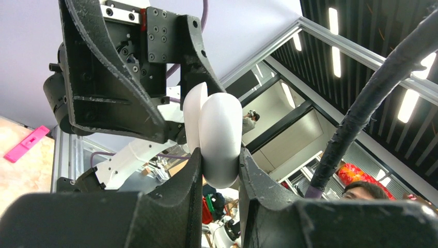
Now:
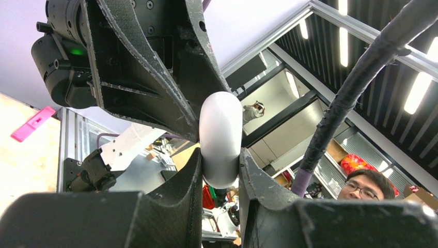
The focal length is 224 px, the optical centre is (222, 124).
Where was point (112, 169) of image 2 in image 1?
[106, 187]
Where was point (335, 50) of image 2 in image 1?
[329, 62]
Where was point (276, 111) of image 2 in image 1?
[273, 122]
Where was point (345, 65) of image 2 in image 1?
[339, 75]
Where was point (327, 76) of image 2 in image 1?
[321, 87]
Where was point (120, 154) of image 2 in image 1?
[116, 172]
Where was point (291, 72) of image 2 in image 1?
[286, 83]
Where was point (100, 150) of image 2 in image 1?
[95, 168]
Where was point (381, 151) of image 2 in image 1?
[377, 159]
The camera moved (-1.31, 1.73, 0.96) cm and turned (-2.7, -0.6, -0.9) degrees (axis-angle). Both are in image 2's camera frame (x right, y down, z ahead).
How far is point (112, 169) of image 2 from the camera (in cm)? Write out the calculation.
Match in image 1: (106, 187)
Lens distortion: small
Without the rotation = (106, 187) rotated by (2.7, 0.6, 0.9) degrees = (109, 174)
Disparity in y = 174 − 169 = 5 px, too small to triangulate
Estimated depth ≈ 51.1 cm
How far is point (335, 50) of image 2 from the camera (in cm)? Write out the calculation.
Match in image 1: (329, 62)
Lens distortion: small
Without the rotation = (329, 62) rotated by (2.7, 0.6, 0.9) degrees = (335, 52)
Disparity in y = 52 − 50 = 2 px, too small to triangulate
Estimated depth ≈ 320.3 cm
